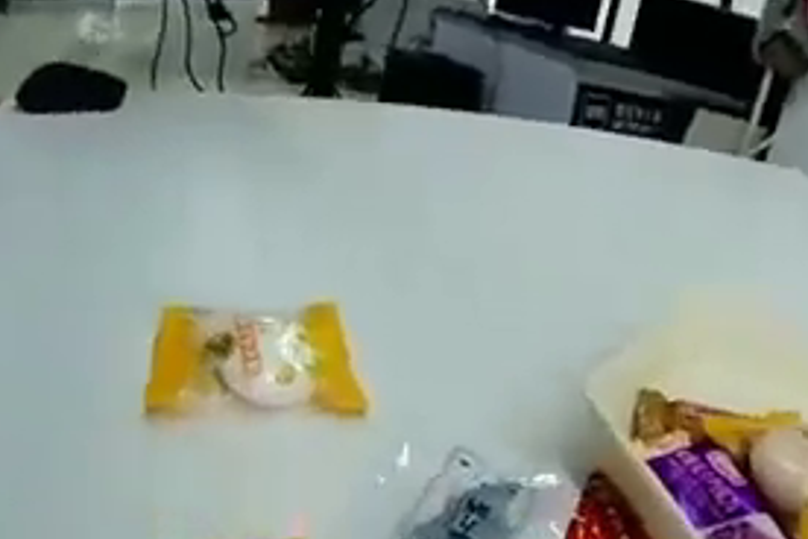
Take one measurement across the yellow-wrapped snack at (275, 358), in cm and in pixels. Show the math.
Actual size ≈ 7.0 cm
Edges: (153, 358), (349, 358)
Apparent size = 349 - 153 = 196 px
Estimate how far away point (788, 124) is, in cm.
220.4
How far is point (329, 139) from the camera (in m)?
0.492
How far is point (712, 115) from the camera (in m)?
2.226
